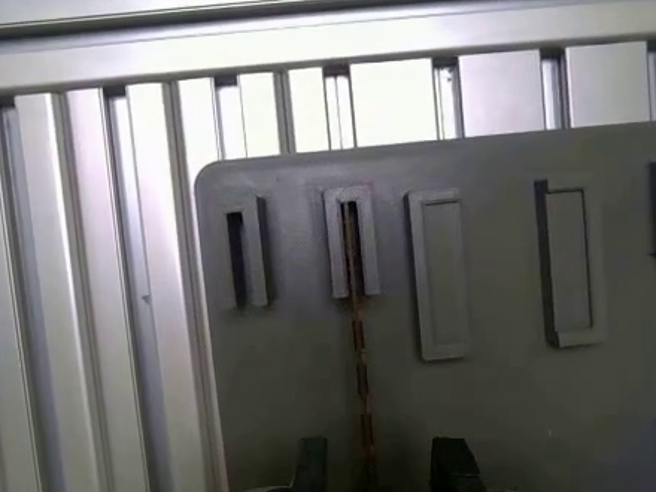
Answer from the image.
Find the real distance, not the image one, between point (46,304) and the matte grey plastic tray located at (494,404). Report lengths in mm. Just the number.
166
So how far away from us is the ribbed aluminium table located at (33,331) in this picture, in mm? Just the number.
215
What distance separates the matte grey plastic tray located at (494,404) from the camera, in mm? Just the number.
209
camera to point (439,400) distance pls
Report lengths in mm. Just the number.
209
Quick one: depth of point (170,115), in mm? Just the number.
213
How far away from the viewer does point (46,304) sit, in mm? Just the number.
212
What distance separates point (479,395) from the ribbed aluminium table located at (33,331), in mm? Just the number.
164
